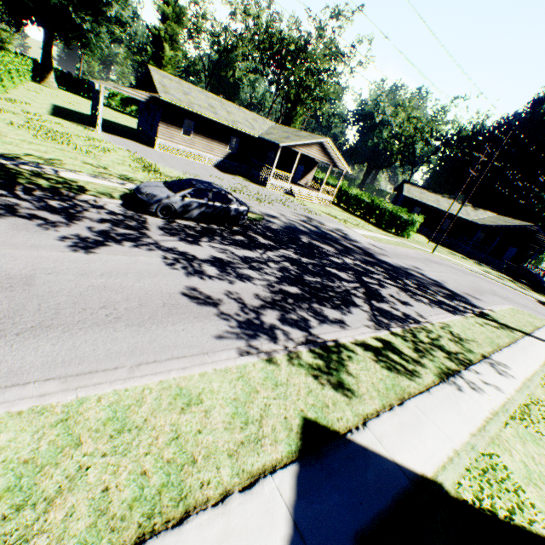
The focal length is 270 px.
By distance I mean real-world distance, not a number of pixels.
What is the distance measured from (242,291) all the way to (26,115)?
23.7 meters

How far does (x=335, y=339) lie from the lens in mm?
7465

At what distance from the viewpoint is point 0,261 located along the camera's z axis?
19.0 feet

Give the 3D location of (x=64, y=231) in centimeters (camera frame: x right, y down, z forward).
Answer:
(-591, -117, 773)

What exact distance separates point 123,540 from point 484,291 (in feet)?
81.8

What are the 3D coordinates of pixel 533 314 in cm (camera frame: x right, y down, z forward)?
(1821, 294, 1902)

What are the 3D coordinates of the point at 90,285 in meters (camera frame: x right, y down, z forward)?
(-4.08, 0.30, 6.11)

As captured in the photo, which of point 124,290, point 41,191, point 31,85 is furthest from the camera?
point 31,85

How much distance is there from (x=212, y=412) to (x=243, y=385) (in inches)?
32.4

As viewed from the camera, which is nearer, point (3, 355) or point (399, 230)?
point (3, 355)

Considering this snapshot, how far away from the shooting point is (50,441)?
129 inches

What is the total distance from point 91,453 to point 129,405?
0.71 m

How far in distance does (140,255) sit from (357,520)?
7635 mm

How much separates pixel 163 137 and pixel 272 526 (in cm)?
2931

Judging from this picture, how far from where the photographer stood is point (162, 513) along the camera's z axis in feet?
10.0

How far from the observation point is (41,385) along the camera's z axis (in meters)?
3.92

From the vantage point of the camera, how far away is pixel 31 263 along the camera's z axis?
6.07 metres

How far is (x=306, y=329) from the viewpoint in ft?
24.9

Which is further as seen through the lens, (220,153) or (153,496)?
(220,153)

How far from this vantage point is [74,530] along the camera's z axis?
271 cm

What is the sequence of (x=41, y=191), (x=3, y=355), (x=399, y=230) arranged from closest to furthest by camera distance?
(x=3, y=355)
(x=41, y=191)
(x=399, y=230)

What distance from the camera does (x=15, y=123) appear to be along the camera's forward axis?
1648cm

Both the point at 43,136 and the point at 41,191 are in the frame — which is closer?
the point at 41,191
